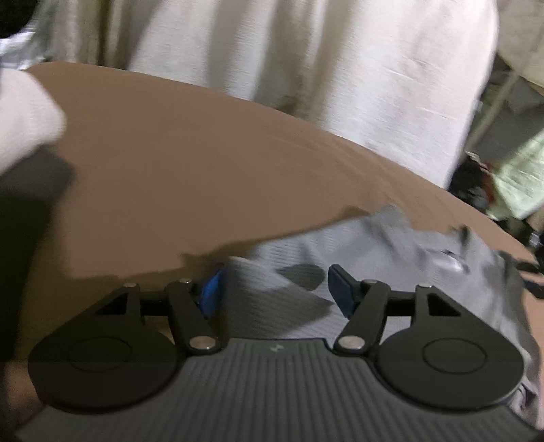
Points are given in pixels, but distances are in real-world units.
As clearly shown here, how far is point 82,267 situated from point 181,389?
0.11 meters

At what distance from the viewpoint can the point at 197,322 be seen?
73 mm

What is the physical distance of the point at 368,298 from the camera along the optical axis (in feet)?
0.30

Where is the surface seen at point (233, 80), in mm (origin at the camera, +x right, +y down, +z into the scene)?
(-88, -299, 468)

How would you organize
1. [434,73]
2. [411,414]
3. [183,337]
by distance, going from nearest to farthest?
1. [411,414]
2. [183,337]
3. [434,73]

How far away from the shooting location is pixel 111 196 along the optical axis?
0.471ft

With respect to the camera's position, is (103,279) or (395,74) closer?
(103,279)

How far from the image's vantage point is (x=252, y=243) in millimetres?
169

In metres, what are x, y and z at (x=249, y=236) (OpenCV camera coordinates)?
(-0.018, 0.009, 0.171)

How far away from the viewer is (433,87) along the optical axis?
0.42 meters

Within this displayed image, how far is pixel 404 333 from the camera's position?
0.06 meters

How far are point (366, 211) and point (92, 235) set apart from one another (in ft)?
0.76

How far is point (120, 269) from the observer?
0.12 m

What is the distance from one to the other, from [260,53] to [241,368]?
54.5 cm

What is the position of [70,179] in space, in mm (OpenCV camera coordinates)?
(-146, -31, 135)

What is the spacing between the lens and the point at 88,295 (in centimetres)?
10.2

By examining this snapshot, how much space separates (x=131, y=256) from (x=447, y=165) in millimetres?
663

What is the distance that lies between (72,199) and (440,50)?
26.81 inches

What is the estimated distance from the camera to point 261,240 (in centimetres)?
17.3

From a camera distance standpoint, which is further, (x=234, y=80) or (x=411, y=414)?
(x=234, y=80)

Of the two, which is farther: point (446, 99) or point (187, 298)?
point (446, 99)

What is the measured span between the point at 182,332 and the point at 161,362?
0.02 metres

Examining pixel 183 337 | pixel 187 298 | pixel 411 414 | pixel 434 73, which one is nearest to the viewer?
pixel 411 414
